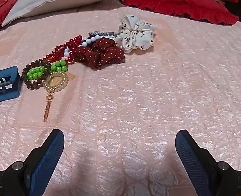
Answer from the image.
Answer this for the image: the bed at (142, 102) closer to the camera than pixel (48, 59)? Return JSON.
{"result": true}

How far does the bed at (142, 102) sit from pixel (87, 91), in centimeters? Return JSON.
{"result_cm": 7.8}

distance from camera to pixel (113, 94), in centimeters? Return JSON.
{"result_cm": 22.8}

Can you tell if pixel (84, 193) is closer to the camera than pixel (66, 7)? Return JSON.
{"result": true}

Estimate the distance from the camera to pixel (87, 91). (in centimeters) Return JSON.
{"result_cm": 23.1}

